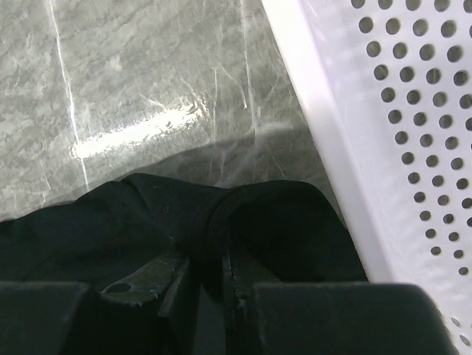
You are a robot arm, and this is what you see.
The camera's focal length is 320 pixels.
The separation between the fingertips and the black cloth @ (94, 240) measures 11 centimeters.
